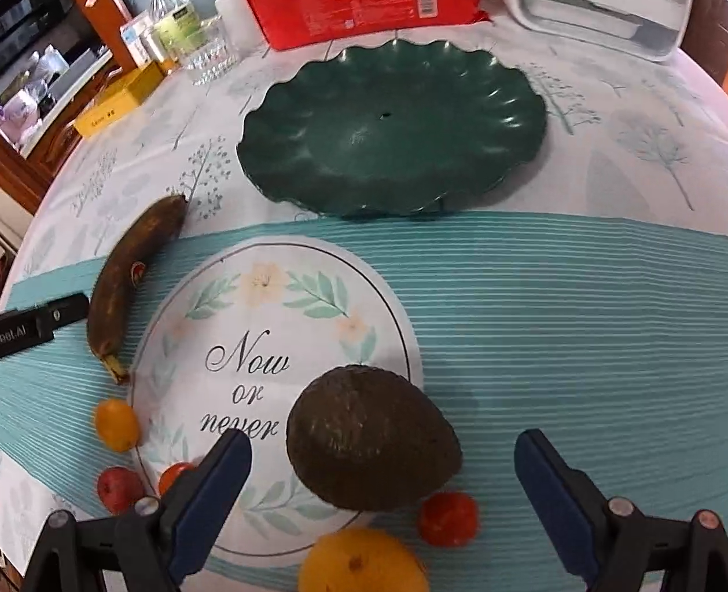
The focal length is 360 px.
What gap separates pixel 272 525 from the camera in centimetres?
15.2

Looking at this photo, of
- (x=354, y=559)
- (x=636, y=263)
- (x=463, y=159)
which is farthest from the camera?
(x=463, y=159)

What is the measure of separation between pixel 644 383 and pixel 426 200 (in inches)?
6.30

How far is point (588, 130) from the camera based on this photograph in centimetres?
22.8

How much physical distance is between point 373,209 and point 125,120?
537 mm

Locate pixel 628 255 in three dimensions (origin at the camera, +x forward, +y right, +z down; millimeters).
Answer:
(177, 165, -31)

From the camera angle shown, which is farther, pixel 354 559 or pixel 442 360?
pixel 442 360

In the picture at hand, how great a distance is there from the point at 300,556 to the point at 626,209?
295 mm

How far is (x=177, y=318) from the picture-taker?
0.22m

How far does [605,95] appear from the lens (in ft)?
0.81

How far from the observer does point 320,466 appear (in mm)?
124

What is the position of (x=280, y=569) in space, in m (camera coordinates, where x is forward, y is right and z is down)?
(0.140, -0.047, 0.141)

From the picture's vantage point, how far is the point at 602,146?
21.8cm

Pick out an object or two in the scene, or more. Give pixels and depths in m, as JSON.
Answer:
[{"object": "green plate", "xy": [393, 126], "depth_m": 0.250}, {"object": "avocado", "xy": [373, 439], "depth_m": 0.122}]

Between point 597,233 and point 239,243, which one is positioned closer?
point 597,233

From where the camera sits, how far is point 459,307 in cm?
18.5

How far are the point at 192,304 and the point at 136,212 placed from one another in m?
0.16

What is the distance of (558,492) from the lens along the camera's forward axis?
73 mm
